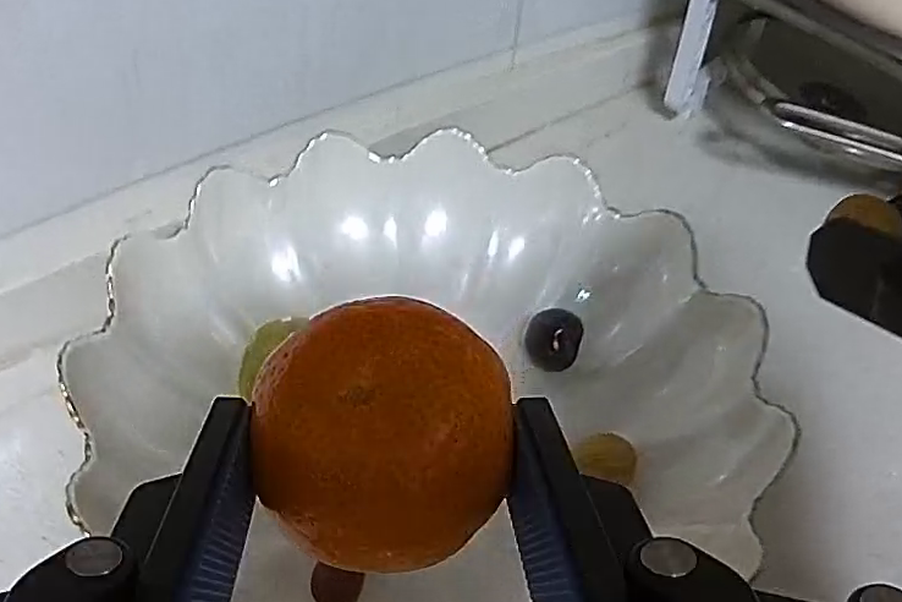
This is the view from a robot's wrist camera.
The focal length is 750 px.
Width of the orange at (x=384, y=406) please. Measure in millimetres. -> 38 millimetres
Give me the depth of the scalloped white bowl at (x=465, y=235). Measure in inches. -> 14.9 inches
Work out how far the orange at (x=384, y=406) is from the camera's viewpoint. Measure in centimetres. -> 10.5 centimetres
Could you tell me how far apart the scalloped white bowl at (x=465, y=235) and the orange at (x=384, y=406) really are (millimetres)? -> 277 millimetres
